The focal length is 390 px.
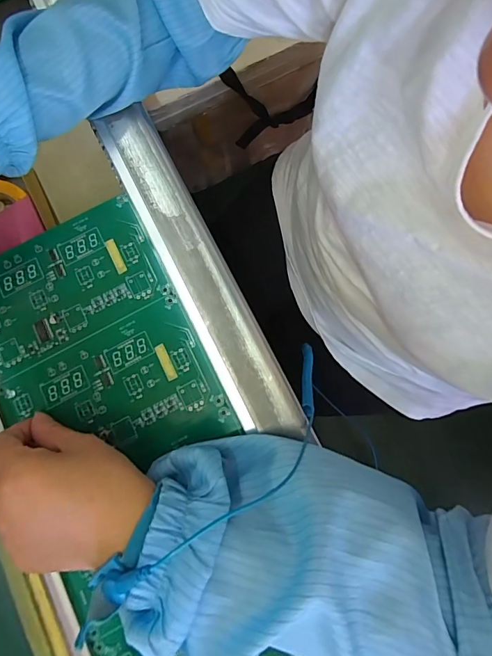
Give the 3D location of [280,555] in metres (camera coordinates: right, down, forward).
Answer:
(0.020, 0.127, 0.289)

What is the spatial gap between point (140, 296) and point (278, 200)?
253 mm

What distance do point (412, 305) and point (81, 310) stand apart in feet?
0.898

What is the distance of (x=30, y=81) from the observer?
0.255 metres

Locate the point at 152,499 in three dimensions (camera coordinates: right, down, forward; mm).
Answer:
(-61, 101, 295)

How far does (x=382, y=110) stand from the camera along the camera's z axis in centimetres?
25.0

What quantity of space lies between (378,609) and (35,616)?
25.6 centimetres

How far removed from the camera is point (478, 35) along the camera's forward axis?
165 millimetres

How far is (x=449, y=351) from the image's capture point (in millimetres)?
298

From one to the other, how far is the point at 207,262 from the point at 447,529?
0.831ft

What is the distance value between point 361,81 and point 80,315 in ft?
0.976

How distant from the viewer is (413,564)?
11.55 inches

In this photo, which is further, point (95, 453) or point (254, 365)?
point (254, 365)

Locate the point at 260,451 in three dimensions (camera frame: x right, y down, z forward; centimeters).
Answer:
(1.0, 8.4, 34.1)

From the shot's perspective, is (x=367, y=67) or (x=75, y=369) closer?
(x=367, y=67)

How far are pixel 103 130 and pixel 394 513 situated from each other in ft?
1.239

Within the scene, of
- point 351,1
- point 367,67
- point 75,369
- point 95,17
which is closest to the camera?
point 351,1

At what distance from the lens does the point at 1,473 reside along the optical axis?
0.286 meters

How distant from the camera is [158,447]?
363 millimetres

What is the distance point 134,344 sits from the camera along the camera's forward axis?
0.354m

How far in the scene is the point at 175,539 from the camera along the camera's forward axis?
0.918 ft

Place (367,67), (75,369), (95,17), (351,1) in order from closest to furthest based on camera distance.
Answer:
1. (351,1)
2. (367,67)
3. (95,17)
4. (75,369)

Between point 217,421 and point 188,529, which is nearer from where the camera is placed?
point 188,529
